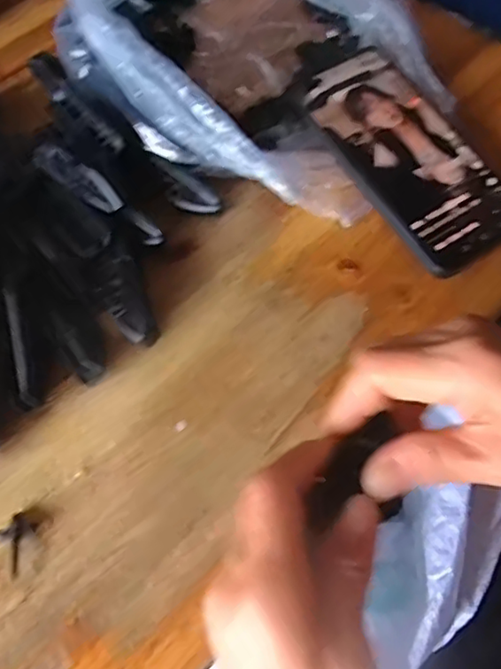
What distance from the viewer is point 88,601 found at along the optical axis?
0.298 meters

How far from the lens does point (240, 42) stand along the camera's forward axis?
0.460 meters

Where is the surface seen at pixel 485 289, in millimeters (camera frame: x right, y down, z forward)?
(135, -26, 350)

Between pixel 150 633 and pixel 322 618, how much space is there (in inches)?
4.36

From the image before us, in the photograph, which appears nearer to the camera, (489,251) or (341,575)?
(341,575)

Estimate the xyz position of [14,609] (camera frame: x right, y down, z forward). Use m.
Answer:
(-0.106, 0.123, 0.299)

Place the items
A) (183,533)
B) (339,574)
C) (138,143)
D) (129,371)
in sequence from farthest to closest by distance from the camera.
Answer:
(138,143) → (129,371) → (183,533) → (339,574)

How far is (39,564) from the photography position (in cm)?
30.7

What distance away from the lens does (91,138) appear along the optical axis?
38.1 centimetres

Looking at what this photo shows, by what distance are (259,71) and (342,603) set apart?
36.3 centimetres

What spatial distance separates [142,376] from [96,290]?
0.054 meters

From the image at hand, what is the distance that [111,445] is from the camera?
332 mm

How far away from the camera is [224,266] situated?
14.78 inches

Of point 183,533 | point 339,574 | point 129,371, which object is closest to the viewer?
point 339,574

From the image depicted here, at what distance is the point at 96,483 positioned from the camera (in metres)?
0.324

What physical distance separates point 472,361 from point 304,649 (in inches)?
4.34

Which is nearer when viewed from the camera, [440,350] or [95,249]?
[440,350]

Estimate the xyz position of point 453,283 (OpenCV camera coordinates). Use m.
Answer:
(0.117, -0.030, 0.353)

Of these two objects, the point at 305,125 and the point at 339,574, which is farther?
the point at 305,125

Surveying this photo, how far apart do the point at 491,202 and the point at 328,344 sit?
0.451ft

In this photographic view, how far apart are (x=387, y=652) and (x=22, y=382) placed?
36.4cm

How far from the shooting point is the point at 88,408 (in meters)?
0.340

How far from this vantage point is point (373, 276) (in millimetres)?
364
